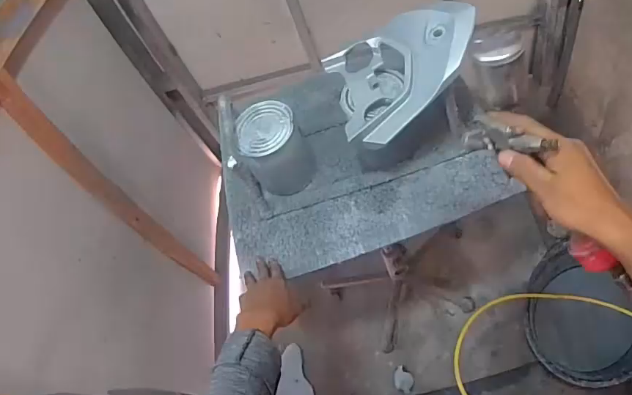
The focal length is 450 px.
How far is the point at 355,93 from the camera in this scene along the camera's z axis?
0.685 m

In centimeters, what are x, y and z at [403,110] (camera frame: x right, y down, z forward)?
(12.2, -12.1, 61.2)

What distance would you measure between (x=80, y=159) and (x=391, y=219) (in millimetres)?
779

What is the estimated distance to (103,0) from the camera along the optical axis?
3.947ft

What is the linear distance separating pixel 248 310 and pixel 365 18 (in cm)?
109.0

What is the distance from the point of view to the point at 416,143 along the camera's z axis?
76.8 cm

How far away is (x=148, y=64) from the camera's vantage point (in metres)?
1.406

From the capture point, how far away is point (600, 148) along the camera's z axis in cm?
129.7

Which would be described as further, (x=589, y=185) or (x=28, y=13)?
(x=28, y=13)

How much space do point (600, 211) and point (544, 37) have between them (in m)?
1.435

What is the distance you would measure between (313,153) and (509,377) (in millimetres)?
999

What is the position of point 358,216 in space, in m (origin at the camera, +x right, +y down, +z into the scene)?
(0.068, 0.032, 0.739)

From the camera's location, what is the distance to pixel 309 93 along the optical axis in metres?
0.879

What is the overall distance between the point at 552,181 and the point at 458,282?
1.172 metres

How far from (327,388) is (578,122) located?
1251 millimetres

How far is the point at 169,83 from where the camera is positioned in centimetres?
147.8

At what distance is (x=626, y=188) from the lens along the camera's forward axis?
1.214 m

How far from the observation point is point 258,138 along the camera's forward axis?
0.720 metres

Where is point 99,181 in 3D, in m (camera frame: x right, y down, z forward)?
(-0.574, -0.020, 1.097)
